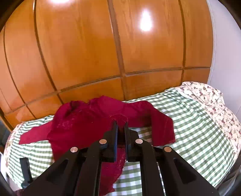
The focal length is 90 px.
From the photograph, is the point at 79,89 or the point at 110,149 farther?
the point at 79,89

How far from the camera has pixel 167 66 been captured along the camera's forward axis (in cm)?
45.0

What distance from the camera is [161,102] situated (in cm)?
44.7

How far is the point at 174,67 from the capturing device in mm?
459

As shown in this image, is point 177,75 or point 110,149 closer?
point 110,149

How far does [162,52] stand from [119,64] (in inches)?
9.33

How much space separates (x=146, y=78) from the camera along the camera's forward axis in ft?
1.581

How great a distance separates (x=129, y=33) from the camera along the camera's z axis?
33.1cm

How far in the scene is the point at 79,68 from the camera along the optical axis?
400 millimetres

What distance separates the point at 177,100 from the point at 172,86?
15.6 cm

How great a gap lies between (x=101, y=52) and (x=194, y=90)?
1.868ft

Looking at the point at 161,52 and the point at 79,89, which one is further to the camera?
the point at 79,89

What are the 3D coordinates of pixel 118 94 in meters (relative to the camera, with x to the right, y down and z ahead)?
(-0.011, -0.034, 0.523)

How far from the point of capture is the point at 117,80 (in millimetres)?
470

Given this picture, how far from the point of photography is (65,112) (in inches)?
17.16

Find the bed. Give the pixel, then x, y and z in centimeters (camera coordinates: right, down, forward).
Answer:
[195, 120], at (34.9, 9.2, 31.9)

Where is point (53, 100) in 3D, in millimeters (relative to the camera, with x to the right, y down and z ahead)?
(-424, -3, 477)

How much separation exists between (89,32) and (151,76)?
0.385 metres
